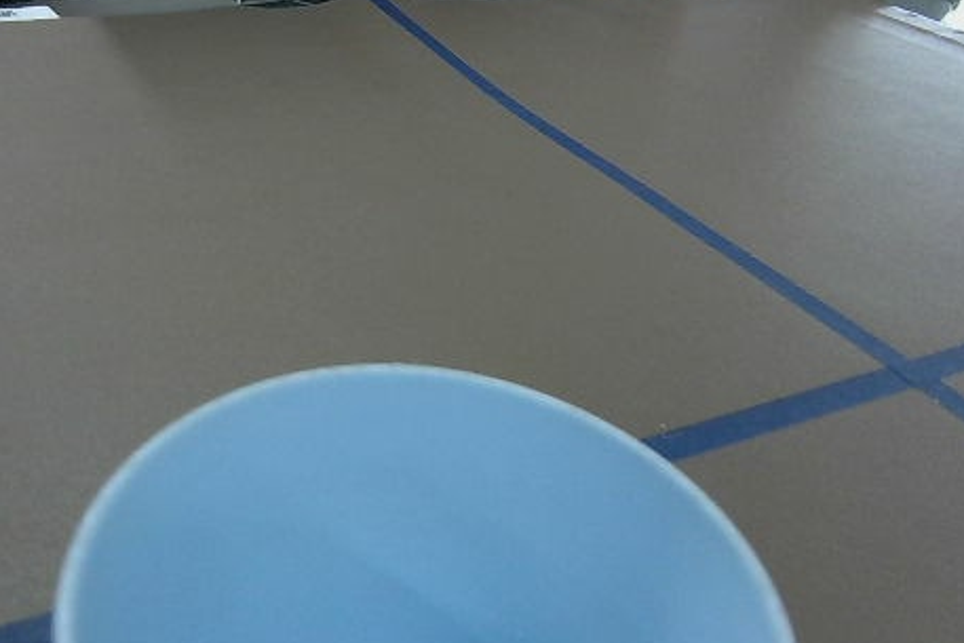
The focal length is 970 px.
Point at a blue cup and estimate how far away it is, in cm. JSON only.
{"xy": [359, 559], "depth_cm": 16.3}
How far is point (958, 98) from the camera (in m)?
0.55
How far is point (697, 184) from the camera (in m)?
0.41
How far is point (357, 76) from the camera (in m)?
0.50
